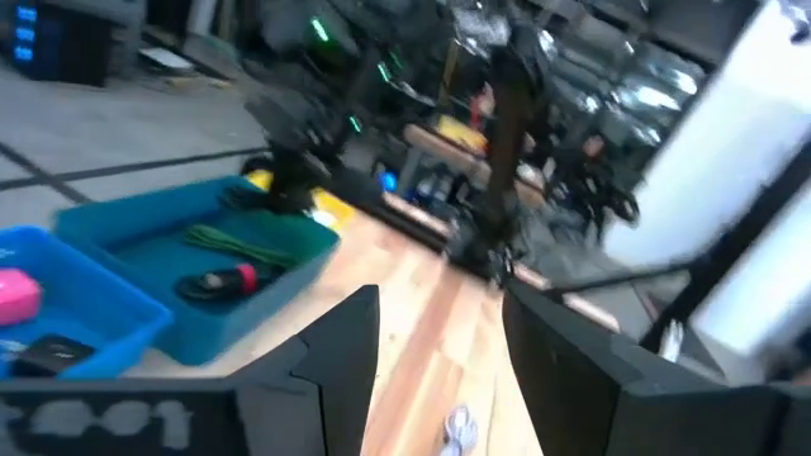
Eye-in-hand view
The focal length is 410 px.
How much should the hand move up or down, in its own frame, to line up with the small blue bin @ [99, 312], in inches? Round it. down 5 in
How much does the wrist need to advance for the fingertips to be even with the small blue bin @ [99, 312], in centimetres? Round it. about 20 cm
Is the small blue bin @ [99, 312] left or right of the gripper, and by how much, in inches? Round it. left 11 in
